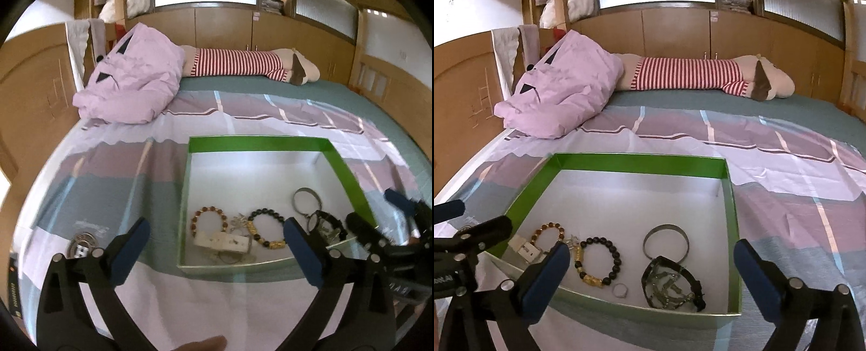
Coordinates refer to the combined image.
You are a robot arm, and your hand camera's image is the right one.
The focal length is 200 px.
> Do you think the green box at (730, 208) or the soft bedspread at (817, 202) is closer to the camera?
the green box
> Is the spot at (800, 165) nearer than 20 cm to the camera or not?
no
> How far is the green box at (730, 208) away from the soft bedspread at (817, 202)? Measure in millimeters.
about 223 mm
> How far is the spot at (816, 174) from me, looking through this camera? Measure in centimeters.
about 32.1 cm
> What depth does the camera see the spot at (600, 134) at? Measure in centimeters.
about 51.4 cm
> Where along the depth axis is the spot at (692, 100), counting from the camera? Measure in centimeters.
about 71.8 cm
